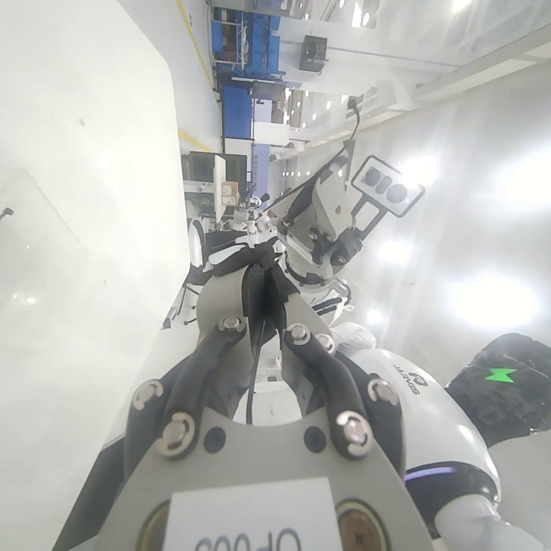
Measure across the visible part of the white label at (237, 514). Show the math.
Real size: about 3.3 cm
Edges: (169, 514), (335, 514)
Size in pixels = 335 - 169 = 166 px
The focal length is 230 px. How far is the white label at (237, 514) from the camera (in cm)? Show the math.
Depth = focal length * real size / size in pixels = 230 * 3.3 / 166 = 4.6 cm
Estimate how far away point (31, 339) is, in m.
0.225
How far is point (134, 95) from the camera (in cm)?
42.5
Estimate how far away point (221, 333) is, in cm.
9.2
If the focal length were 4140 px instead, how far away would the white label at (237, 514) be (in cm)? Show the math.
Depth = focal length * real size / size in pixels = 4140 * 3.3 / 166 = 82.3 cm
